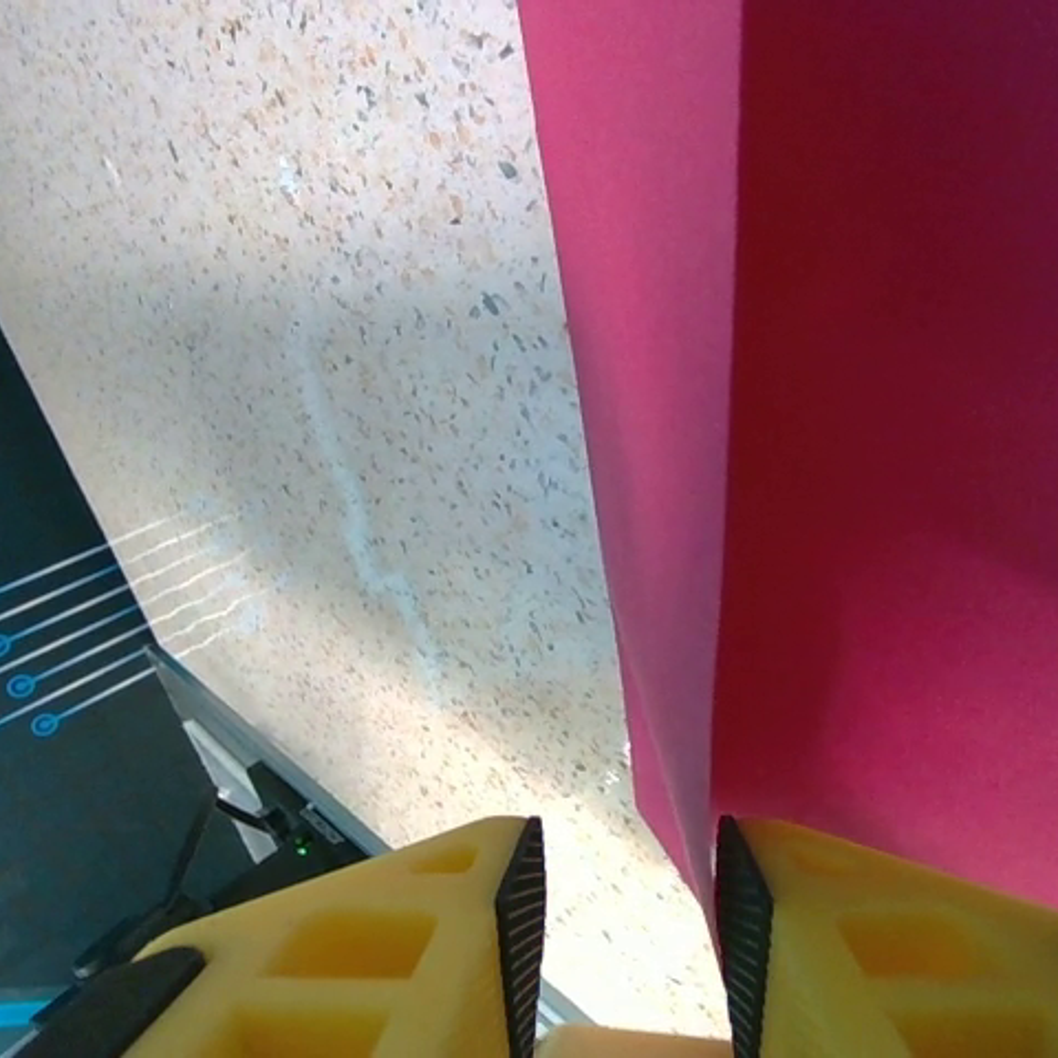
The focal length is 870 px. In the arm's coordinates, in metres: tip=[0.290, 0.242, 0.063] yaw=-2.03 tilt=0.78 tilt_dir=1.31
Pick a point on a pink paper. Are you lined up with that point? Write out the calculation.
Pink paper: pixel (955, 270)
Where the gripper would land, going straight down: (877, 633)
Gap right in the image: about 0.001 m
Gap up in the image: about 0.052 m
Image right, in the arm's axes = (cos(yaw), sin(yaw)) = (cos(-2.03), sin(-2.03)) = (-0.443, -0.896)
Image up, in the arm's axes = (-sin(yaw), cos(yaw)) = (0.896, -0.443)
Move = gap right * image right + gap up * image up = 0.001 * (-0.443, -0.896) + 0.052 * (0.896, -0.443) = (0.046, -0.024) m
Goal = tip + move = (0.290, 0.242) + (0.046, -0.024) = (0.336, 0.218) m
Length of the move = sqrt(0.046^2 + (-0.024)^2) = 0.052 m
Lined up (within 0.02 m)? 0.052 >= 0.02, so no
